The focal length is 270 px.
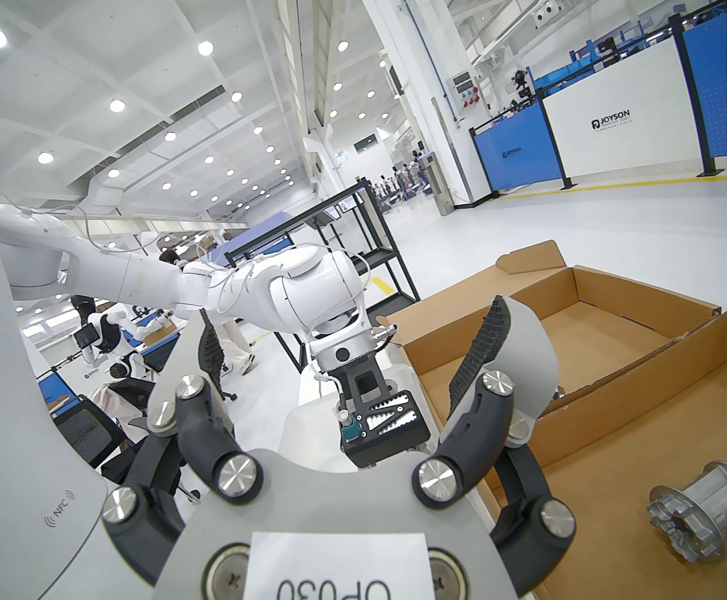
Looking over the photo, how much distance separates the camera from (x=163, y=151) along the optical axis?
4.774 m

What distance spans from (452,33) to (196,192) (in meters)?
5.344

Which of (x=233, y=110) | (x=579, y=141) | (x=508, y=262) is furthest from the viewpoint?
(x=233, y=110)

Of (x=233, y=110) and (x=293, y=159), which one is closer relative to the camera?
(x=233, y=110)

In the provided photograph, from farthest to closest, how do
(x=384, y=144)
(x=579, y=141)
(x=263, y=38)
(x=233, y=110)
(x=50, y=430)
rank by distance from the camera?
(x=384, y=144), (x=233, y=110), (x=263, y=38), (x=579, y=141), (x=50, y=430)

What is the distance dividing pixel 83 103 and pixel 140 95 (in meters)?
0.670

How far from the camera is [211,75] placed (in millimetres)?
3828

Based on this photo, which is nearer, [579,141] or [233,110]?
[579,141]

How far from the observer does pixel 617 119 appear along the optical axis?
2341 mm

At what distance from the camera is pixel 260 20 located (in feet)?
11.137

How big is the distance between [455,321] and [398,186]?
5.719m

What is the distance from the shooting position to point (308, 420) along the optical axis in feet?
1.289

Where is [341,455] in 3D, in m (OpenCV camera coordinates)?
(-0.012, 0.238, 0.404)

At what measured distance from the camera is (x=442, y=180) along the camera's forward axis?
14.719ft

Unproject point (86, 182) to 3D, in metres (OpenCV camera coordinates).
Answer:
(-4.494, -1.919, 4.575)

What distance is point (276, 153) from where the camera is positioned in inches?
232.65

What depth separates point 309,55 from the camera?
4.356m

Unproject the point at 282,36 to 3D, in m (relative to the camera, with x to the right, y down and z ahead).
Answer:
(-0.931, -3.638, 3.730)

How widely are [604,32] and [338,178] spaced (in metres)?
4.661

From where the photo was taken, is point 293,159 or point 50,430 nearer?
point 50,430

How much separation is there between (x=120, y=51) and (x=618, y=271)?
5031mm

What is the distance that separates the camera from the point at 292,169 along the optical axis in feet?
19.867

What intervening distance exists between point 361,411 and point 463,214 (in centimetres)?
475.0
